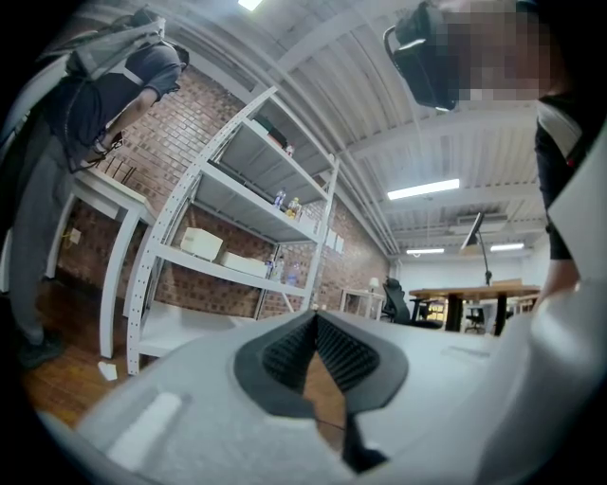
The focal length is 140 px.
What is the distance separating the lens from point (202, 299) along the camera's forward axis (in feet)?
3.18

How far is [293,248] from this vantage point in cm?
172.5

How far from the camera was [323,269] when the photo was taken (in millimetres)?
2113

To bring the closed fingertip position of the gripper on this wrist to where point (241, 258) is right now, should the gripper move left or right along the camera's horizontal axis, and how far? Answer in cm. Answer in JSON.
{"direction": "left", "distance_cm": 37.0}

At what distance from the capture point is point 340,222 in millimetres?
2492

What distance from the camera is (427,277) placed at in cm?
376.8

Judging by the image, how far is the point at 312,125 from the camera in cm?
161.1

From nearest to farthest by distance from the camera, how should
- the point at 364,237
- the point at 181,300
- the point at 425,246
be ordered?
1. the point at 181,300
2. the point at 364,237
3. the point at 425,246

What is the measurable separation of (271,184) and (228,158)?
443 mm

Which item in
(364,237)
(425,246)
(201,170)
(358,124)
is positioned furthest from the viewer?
(425,246)

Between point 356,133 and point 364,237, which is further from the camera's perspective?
point 364,237

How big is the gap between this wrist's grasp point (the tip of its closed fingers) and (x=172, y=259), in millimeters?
626

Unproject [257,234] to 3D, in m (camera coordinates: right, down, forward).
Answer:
(-0.461, -0.065, 1.333)

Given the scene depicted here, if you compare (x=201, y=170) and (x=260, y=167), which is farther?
(x=260, y=167)

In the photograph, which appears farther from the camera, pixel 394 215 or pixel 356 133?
pixel 394 215

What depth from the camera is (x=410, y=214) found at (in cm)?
311.6

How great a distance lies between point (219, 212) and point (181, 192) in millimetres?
643

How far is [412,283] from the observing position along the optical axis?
158.77 inches

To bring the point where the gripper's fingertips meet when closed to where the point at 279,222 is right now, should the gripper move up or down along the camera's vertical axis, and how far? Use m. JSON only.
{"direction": "up", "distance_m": 0.186}

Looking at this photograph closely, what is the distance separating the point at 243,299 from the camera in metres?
1.22

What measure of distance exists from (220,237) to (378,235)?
398.8 cm

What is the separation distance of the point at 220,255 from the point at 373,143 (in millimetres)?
2319

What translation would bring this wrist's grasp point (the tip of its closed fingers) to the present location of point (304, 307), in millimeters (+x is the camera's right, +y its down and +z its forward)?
(-12, 429, 872)

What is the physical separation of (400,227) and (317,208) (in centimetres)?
312.3

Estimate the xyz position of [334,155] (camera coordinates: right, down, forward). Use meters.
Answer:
(0.433, -1.288, 1.946)

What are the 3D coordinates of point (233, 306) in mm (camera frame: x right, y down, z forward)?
(-648, 592, 1150)

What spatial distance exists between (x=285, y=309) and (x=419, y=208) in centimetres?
309.8
